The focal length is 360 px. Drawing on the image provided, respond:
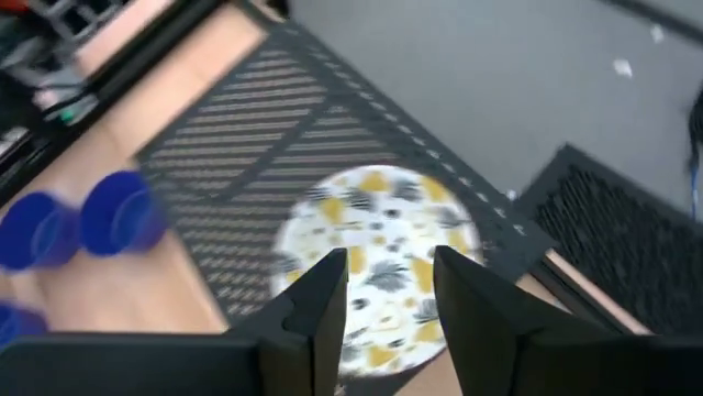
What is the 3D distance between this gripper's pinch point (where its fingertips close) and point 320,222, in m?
0.117

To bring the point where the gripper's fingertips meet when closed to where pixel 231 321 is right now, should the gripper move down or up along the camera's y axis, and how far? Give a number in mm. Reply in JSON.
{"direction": "down", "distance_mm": 74}

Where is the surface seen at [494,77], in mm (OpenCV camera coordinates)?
(521, -451, 1302)

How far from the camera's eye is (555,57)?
1261mm

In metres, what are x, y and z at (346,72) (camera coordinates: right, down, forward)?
(-0.006, -0.111, 0.308)

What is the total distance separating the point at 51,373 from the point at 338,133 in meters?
0.266

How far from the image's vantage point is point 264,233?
0.283m

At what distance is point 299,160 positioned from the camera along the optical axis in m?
0.294

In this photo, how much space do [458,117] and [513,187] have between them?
0.325 m

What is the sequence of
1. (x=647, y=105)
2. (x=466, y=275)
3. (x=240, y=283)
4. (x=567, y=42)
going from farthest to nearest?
(x=567, y=42) → (x=647, y=105) → (x=240, y=283) → (x=466, y=275)

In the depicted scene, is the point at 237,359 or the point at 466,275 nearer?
the point at 237,359

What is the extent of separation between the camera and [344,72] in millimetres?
308

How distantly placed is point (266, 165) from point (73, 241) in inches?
15.24

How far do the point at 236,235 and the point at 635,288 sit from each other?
1.948 ft

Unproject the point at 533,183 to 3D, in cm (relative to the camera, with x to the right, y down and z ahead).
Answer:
(32.3, -3.1, 63.6)

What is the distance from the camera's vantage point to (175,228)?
31.2 centimetres

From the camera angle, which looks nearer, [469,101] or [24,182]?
[24,182]

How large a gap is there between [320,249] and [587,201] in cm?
56.1

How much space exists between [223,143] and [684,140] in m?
1.334

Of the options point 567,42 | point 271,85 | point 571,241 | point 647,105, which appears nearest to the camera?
point 271,85

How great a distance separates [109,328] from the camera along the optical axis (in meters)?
0.461

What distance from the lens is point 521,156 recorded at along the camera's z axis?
1.180 metres

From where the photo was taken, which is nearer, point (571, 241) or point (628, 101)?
point (571, 241)

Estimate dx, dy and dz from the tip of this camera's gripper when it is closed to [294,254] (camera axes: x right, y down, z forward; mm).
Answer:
(-46, 15, 110)

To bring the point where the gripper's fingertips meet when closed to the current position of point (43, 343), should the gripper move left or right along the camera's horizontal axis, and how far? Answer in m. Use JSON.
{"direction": "left", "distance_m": 0.041}

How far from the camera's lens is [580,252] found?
57.8cm

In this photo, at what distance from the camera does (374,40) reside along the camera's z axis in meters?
1.510
